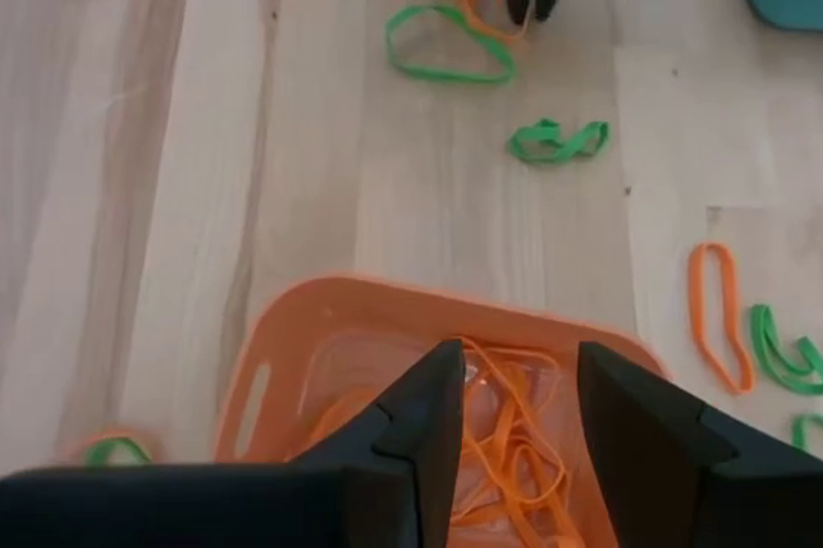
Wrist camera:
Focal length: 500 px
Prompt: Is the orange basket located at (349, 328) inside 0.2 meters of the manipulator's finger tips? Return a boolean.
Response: true

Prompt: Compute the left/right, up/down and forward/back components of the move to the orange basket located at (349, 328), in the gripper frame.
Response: left: 0.067 meters, then down: 0.045 meters, then forward: 0.104 meters

